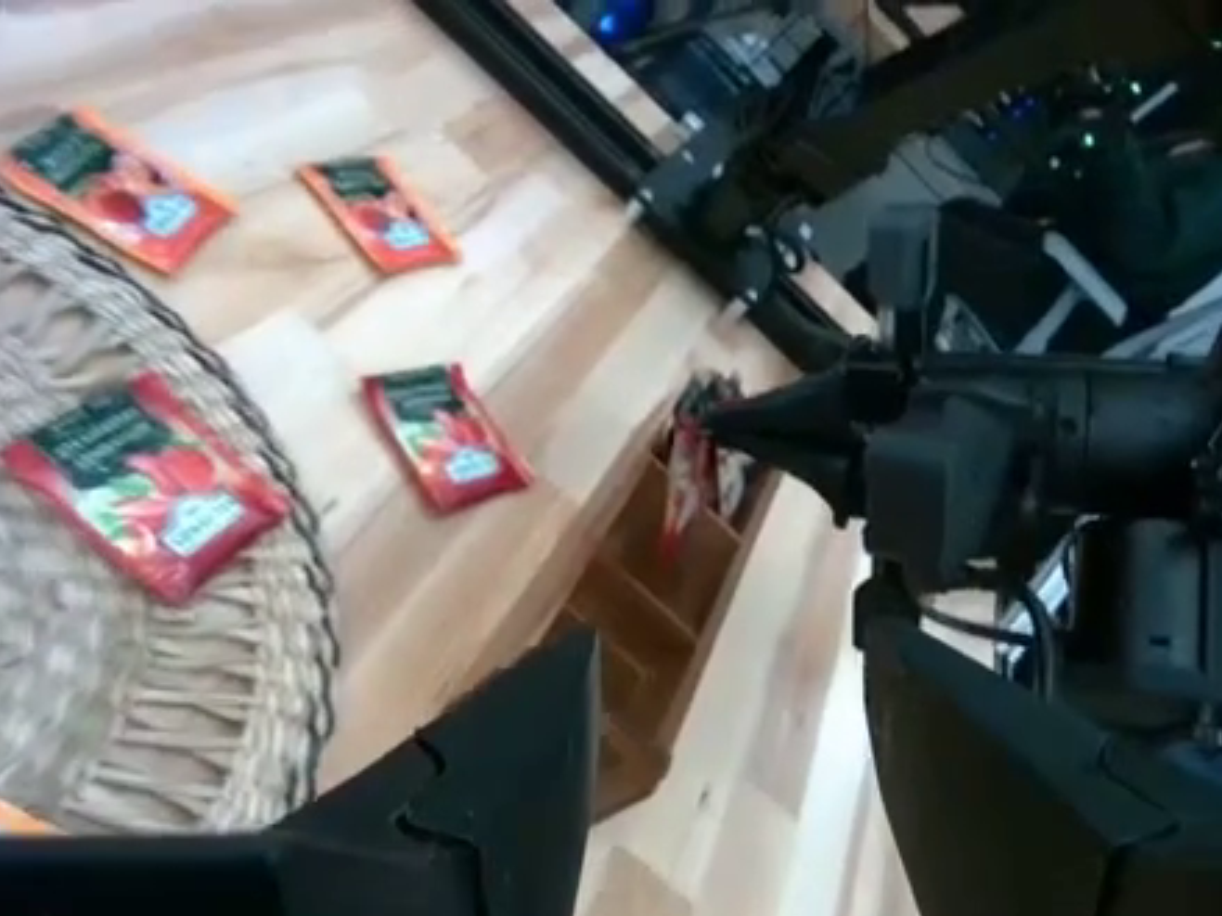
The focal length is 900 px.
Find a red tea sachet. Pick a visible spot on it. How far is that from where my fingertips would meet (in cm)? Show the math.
Where the fingertips would meet: at (740, 667), depth ≈ 11.0 cm
Red tea sachet: at (140, 477), depth ≈ 31.8 cm
Ahead = object depth - fingertip depth = 31.8 - 11.0 = 20.8 cm
Right of the fingertips ≈ -19.3 cm
Down from the fingertips ≈ -3.1 cm
Distance = √(ahead² + right² + down²) = √(20.8² + (-19.3)² + (-3.1)²) = 28.5 cm
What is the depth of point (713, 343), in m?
0.658
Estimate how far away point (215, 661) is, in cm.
30.9
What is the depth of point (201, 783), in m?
0.286
